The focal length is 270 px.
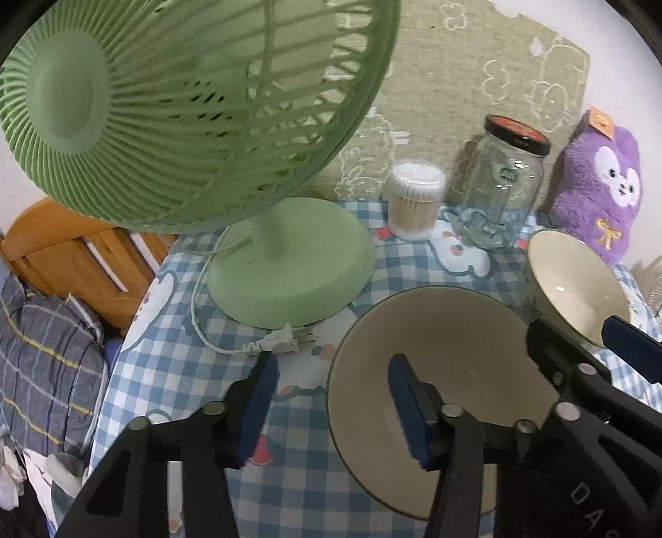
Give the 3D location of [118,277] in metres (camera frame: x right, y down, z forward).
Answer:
(-0.446, 0.009, 0.431)

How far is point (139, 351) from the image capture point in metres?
0.20

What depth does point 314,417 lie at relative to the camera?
162 mm

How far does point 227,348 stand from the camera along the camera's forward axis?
200 millimetres

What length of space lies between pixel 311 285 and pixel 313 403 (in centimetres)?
9.4

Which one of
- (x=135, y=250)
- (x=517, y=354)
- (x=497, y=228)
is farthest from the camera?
(x=135, y=250)

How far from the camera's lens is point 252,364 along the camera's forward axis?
0.623ft

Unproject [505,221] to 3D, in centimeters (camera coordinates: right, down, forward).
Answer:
(17.3, -5.1, 22.3)

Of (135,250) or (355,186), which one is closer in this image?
(355,186)

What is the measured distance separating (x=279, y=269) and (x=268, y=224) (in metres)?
0.04

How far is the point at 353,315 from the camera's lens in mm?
217

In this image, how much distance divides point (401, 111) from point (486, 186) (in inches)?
4.70

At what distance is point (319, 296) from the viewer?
0.22m

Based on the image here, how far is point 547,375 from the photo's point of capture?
0.07m

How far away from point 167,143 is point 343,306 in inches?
7.11

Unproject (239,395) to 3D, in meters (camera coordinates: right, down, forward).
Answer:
(-0.031, 0.043, 0.080)

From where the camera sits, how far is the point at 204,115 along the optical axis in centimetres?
6.5

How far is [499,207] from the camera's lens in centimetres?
21.2

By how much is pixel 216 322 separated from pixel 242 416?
16.6 centimetres

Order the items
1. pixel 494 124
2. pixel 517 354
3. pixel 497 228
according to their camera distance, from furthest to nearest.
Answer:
pixel 497 228
pixel 494 124
pixel 517 354

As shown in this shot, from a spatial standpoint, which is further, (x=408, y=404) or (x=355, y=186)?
(x=355, y=186)

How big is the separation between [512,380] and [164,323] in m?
0.29

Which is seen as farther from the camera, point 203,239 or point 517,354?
point 203,239
